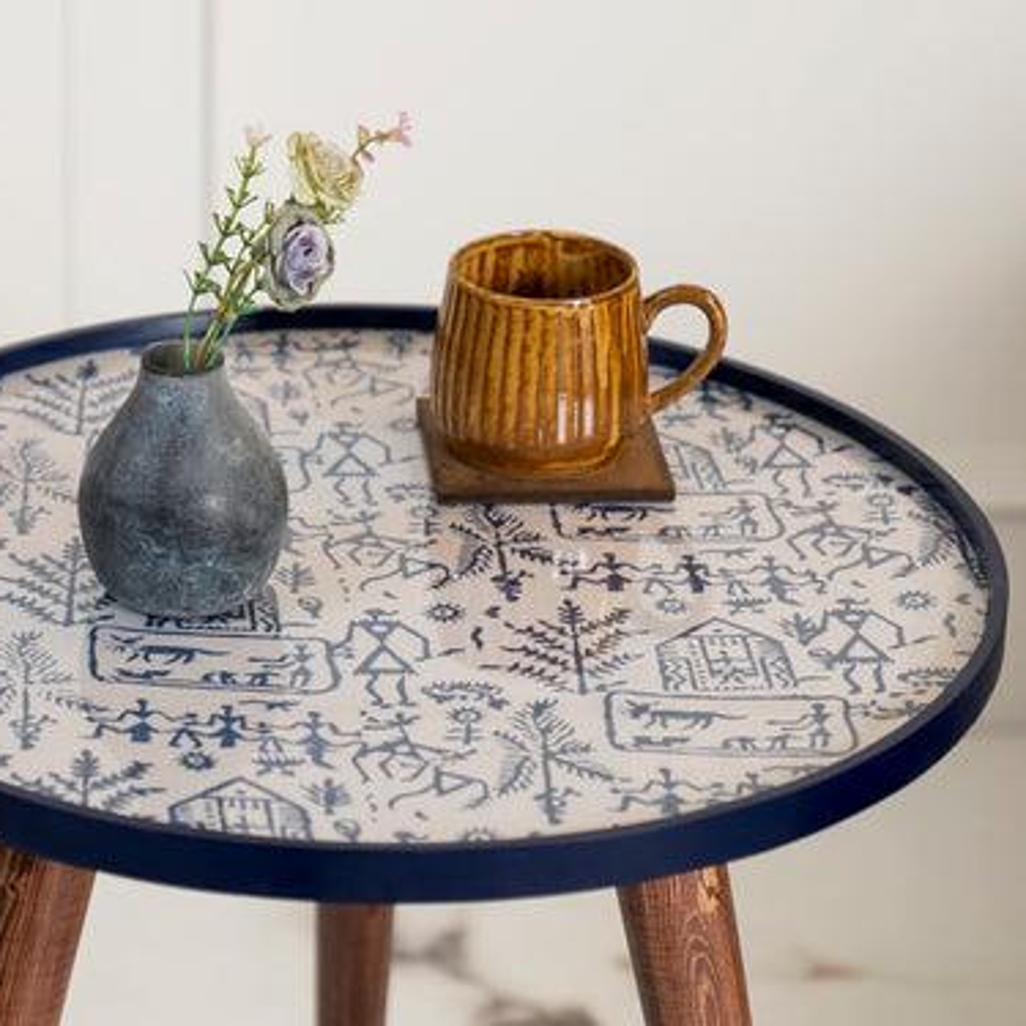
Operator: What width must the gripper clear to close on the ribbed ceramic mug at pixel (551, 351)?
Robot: 0.11 m
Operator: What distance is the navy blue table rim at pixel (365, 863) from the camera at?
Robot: 1.27 m
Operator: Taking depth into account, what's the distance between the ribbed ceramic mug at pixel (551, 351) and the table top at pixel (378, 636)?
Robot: 0.15 m
